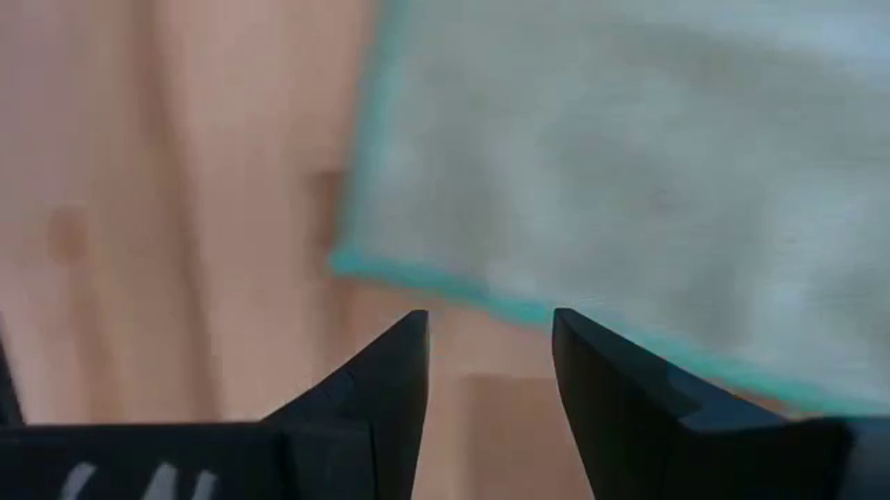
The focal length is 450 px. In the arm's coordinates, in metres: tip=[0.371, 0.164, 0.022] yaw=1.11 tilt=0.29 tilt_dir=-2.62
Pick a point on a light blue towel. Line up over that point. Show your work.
Light blue towel: at (622, 165)
Where the gripper would land: (505, 298)
Error right in the image ≈ 0.030 m
Error up in the image ≈ 0.038 m
Image right, in the arm's axes = (cos(yaw), sin(yaw)) = (cos(1.11), sin(1.11)) = (0.445, 0.896)
Image up, in the arm's axes = (-sin(yaw), cos(yaw)) = (-0.896, 0.445)
Move = error right × image right + error up × image up = 0.030 × (0.445, 0.896) + 0.038 × (-0.896, 0.445) = (-0.021, 0.044) m
Goal = tip + move = (0.371, 0.164) + (-0.021, 0.044) = (0.350, 0.208) m
Distance to move = √((-0.021)² + 0.044²) = 0.049 m
Lined up before moving (within 0.02 m)? 0.049 ≥ 0.02, so no
